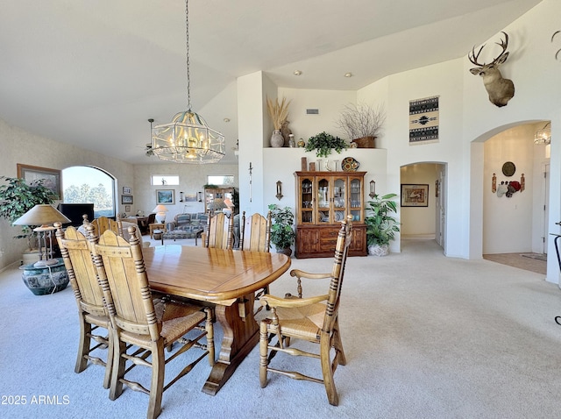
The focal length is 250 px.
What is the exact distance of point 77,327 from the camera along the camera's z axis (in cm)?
249

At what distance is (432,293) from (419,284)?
323mm

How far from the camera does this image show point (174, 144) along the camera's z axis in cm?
244

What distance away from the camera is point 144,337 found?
150cm

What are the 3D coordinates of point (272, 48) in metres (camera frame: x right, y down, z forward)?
(-0.14, -2.68, 4.15)

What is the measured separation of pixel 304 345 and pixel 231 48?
4324mm

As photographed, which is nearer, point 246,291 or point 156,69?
point 246,291

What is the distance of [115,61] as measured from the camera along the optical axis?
3730 mm

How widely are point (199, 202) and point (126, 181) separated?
8.76ft

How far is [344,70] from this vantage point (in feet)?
16.8

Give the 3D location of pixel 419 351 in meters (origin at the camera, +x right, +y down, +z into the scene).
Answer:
(1.14, 1.17, 2.04)

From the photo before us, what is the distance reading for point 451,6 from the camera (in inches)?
135

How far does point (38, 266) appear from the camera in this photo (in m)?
3.25

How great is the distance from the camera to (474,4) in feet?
11.4

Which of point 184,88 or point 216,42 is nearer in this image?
point 216,42

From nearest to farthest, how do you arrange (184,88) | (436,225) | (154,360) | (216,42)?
1. (154,360)
2. (216,42)
3. (184,88)
4. (436,225)

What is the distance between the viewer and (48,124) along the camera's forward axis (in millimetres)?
5008

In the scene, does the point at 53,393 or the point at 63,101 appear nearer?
the point at 53,393

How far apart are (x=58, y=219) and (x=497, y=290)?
5819 millimetres

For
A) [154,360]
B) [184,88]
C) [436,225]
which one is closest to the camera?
[154,360]

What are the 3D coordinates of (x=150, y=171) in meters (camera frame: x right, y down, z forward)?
(-5.17, -1.51, 9.89)

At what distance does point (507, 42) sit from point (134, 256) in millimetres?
5769

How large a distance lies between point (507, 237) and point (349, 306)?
16.0 ft
